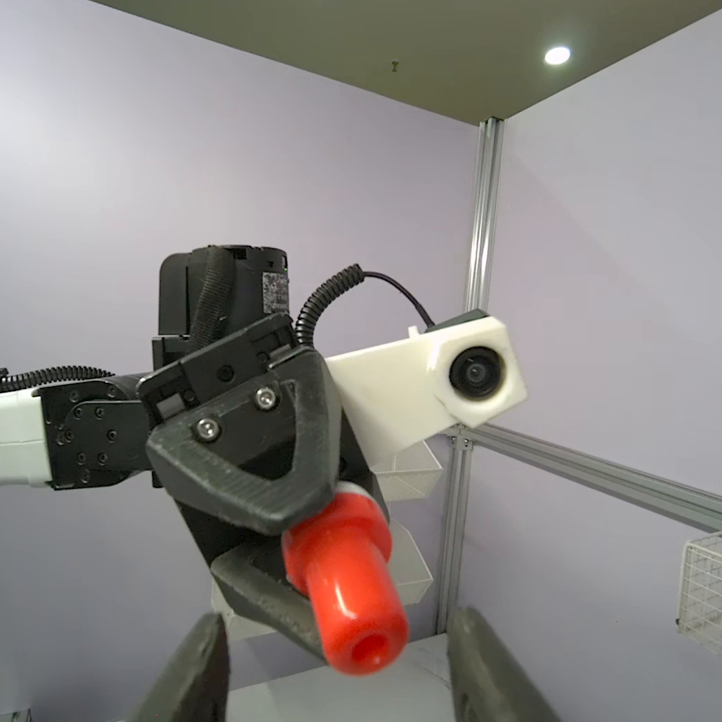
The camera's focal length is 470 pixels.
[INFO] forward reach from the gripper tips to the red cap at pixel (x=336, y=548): 0.011 meters
